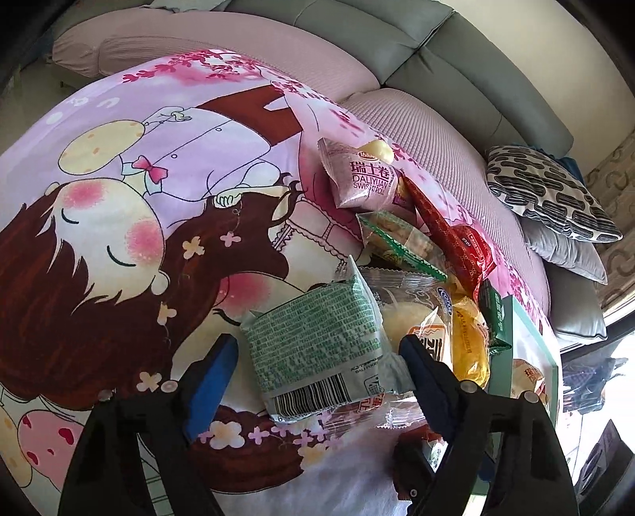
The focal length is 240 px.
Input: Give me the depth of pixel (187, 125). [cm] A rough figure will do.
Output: About 14cm.
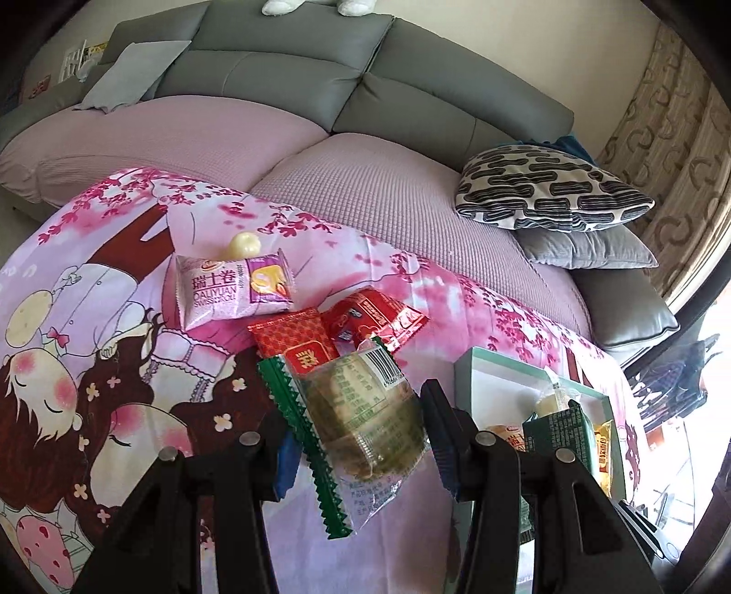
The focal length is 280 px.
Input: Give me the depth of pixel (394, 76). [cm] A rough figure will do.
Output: About 67cm.
